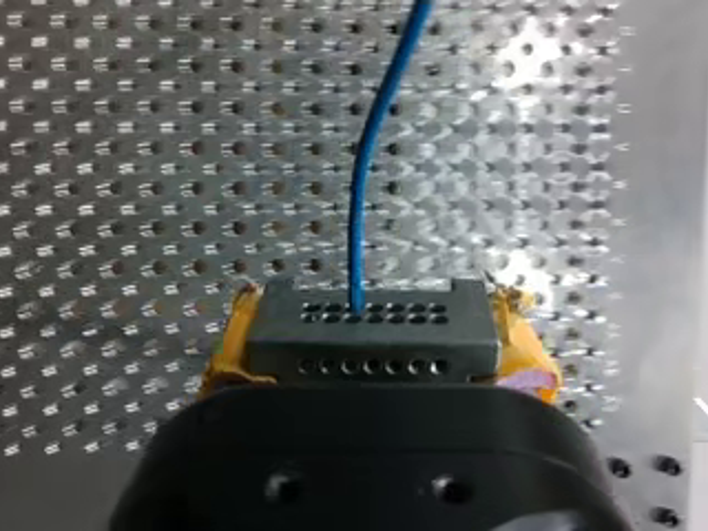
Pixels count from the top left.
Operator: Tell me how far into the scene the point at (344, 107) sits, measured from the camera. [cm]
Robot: 35.5
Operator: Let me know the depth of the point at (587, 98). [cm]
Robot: 36.4
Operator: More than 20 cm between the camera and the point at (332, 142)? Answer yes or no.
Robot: Yes
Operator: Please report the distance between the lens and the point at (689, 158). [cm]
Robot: 37.0
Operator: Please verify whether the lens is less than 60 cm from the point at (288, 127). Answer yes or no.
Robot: Yes
